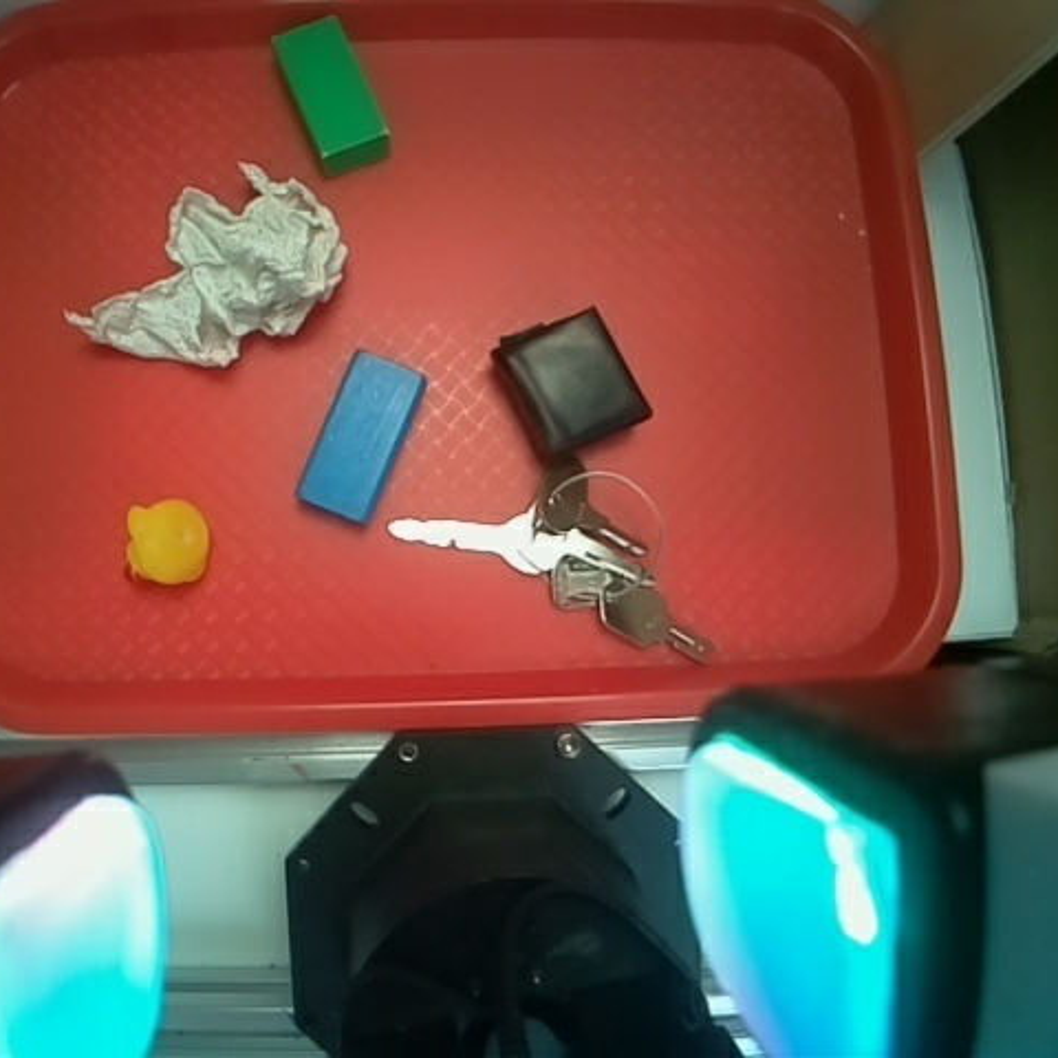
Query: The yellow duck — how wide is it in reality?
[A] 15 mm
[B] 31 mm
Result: [B] 31 mm
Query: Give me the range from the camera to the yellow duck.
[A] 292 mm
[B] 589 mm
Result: [A] 292 mm
